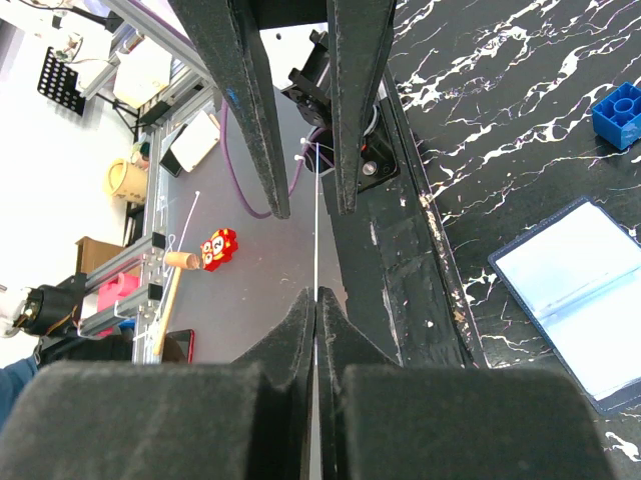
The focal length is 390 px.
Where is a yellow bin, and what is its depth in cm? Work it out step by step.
Position in the image: (125, 180)
Endpoints: (121, 198), (132, 165)
Span in pixels = √((132 - 121)² + (198 - 165)²) = 35 px
Actual span ≈ 21.4 cm
Depth = focal length × actual span / span in pixels = 390 × 21.4 / 35 = 238.5 cm
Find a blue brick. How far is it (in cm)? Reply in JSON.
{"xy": [617, 114], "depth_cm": 32.5}
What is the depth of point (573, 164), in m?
0.370
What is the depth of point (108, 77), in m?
1.180
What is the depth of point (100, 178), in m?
2.475
